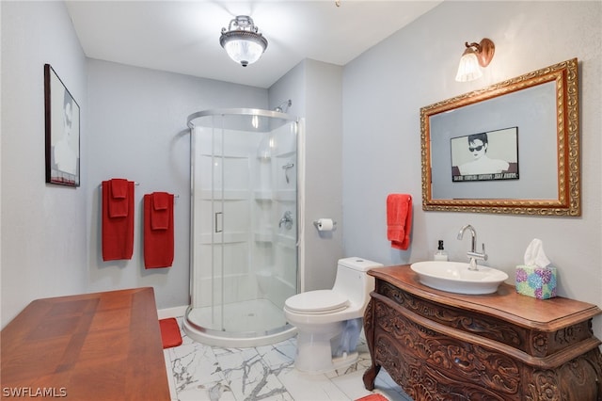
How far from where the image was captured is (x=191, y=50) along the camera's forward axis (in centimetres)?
271

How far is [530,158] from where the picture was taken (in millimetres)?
1578

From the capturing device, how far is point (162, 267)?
312cm

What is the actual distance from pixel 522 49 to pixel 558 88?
306 millimetres

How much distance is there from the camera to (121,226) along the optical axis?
2.90m

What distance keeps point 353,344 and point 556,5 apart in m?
2.40

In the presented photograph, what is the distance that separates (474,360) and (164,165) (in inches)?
118

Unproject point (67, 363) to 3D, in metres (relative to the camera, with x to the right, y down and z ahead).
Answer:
(-0.64, 0.45, 0.85)

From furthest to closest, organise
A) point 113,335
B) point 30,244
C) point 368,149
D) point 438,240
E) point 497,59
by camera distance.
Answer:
point 368,149
point 438,240
point 497,59
point 30,244
point 113,335

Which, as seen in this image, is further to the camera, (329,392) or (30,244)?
(329,392)

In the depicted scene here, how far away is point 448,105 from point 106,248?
3.04m

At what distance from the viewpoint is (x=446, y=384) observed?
144 cm

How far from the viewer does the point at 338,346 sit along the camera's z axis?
2395mm

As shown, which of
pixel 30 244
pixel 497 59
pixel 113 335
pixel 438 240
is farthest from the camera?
pixel 438 240

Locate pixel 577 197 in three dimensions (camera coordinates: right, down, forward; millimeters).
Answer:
(1248, -15, 1401)

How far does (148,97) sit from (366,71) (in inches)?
84.1

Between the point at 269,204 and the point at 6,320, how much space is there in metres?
2.00

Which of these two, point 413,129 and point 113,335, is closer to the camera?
point 113,335

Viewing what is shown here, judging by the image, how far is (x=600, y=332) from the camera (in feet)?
4.37

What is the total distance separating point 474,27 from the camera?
6.06ft

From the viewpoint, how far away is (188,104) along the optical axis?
3.27 m

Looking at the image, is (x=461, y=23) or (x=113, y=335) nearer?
(x=113, y=335)

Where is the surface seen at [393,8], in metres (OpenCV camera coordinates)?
(0.63, -1.31, 2.10)
